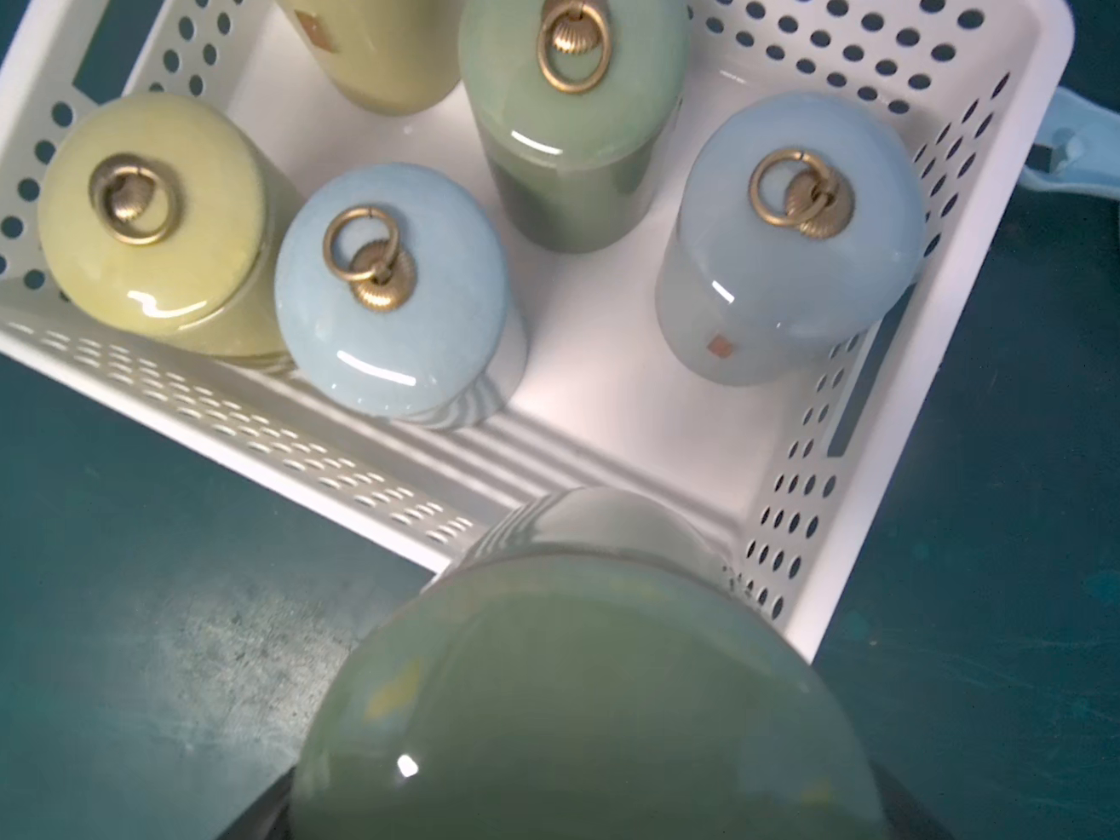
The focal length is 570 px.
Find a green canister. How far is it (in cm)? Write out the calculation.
Position in the image: (575, 69)
Opposite edges: (478, 126), (670, 126)
Span in the image = 670 - 478 = 192 px
Actual span ≈ 6.6 cm
Depth = focal length · actual span / span in the image = 570 · 6.6 / 192 = 19.6 cm
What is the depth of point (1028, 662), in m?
0.271
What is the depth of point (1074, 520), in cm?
27.1
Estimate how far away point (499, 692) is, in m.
0.069
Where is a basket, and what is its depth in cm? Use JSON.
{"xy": [773, 459], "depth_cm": 27.4}
